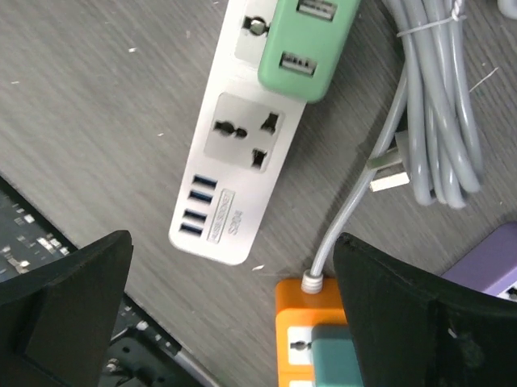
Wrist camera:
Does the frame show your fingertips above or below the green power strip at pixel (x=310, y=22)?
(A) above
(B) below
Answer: B
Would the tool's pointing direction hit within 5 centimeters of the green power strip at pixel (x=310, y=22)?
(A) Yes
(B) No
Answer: B
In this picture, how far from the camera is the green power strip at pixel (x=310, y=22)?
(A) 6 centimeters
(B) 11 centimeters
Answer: B
